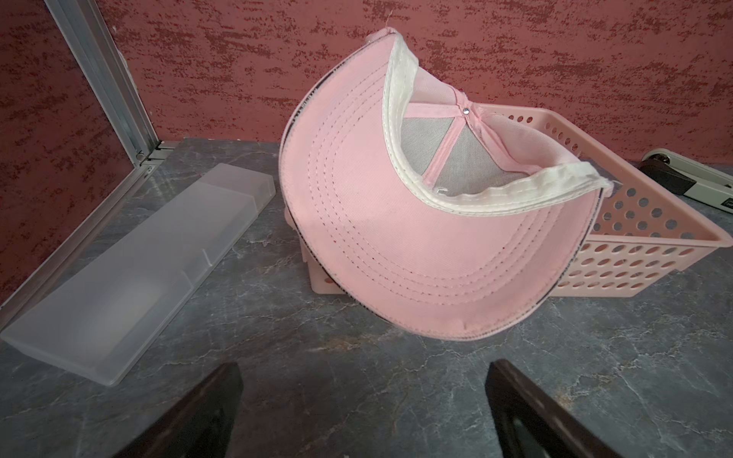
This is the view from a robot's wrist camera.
For the surface at <267, 339> and the surface at <644, 115>, which is farther from the camera?
Answer:
The surface at <644, 115>.
Compare the depth of the surface at <250, 266> and the surface at <96, 215>. Which is farther?
Answer:
The surface at <96, 215>.
At what distance from the camera does the surface at <63, 183> appear? Roughly is fine.
Answer:
About 30cm.
